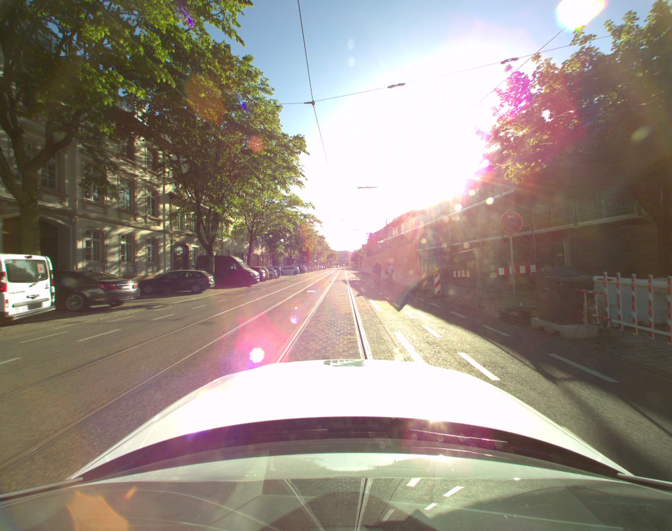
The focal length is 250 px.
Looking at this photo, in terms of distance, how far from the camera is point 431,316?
24.3 feet

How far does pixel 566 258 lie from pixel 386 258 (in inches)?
707

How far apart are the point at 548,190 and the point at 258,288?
17458 mm

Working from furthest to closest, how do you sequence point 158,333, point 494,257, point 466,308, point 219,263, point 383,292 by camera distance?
point 219,263
point 494,257
point 383,292
point 466,308
point 158,333

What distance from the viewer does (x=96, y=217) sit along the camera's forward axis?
1482 cm

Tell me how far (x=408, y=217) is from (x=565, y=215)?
24826mm

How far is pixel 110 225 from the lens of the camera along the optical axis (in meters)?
15.8

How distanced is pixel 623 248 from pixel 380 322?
9742 mm

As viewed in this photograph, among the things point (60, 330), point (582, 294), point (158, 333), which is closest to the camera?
point (582, 294)

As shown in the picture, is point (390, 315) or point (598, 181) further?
point (598, 181)

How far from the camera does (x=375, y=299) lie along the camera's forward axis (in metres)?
11.3

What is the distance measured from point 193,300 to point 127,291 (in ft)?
9.84

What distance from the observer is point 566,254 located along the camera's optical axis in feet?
29.9

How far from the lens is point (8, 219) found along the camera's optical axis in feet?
37.6

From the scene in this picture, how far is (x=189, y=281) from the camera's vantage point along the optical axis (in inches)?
607

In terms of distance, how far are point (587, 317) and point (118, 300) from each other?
14.1 metres

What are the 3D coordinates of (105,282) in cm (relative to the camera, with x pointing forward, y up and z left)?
(922, -68, 861)

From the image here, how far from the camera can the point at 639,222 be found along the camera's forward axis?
10.9m

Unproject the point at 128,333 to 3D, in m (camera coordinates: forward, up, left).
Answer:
(5.90, -1.60, 4.99)

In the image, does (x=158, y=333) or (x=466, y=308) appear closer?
(x=158, y=333)

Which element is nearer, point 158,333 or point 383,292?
point 158,333

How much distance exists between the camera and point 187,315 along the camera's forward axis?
787 centimetres

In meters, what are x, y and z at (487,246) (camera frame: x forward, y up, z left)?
(20.63, 1.38, -12.06)
